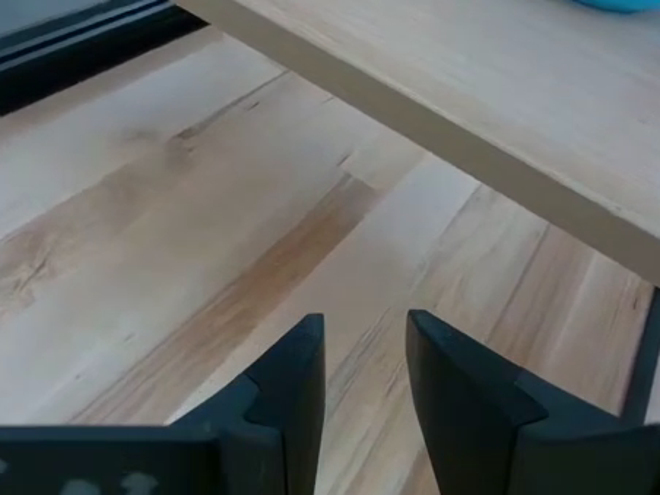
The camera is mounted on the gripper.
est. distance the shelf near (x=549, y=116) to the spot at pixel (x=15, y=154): 28.7 centimetres
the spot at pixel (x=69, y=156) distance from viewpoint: 28.1 centimetres
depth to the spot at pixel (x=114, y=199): 26.9 centimetres
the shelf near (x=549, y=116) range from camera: 13.1 centimetres
